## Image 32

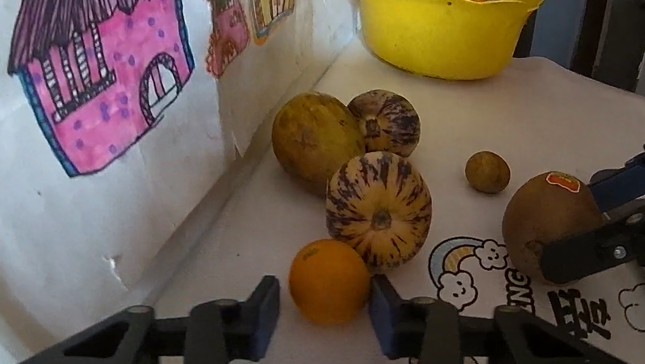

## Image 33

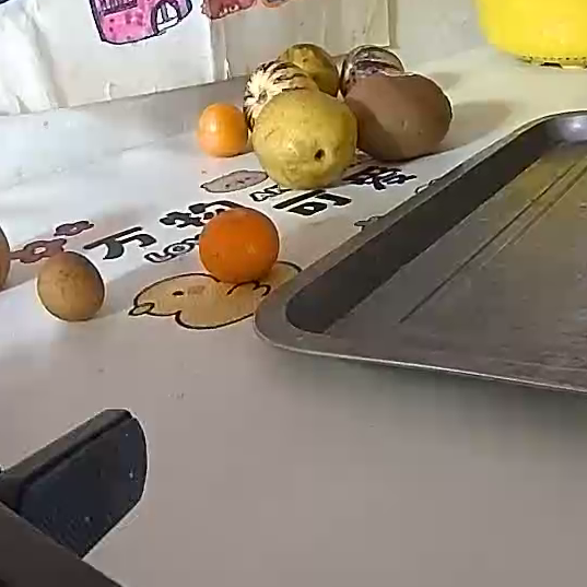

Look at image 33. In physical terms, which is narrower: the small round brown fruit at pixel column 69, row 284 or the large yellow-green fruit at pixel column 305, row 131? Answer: small round brown fruit
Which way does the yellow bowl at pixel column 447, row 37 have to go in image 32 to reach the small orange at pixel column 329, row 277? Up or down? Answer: down
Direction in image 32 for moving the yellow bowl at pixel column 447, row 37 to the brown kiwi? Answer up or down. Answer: down
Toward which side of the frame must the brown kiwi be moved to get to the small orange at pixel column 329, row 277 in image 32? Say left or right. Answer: left
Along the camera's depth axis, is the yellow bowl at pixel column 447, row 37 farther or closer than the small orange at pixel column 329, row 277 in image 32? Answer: farther
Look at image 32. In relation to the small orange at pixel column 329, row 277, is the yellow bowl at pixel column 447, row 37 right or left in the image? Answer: right
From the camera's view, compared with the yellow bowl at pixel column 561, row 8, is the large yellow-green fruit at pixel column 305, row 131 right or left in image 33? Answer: left
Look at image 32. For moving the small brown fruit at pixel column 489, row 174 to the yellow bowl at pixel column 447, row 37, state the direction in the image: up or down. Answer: up
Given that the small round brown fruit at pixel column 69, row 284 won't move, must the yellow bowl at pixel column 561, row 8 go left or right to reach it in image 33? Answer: left
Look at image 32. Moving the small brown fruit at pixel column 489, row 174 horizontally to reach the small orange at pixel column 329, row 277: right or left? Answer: left
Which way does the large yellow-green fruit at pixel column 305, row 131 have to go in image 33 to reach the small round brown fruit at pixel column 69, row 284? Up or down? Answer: down
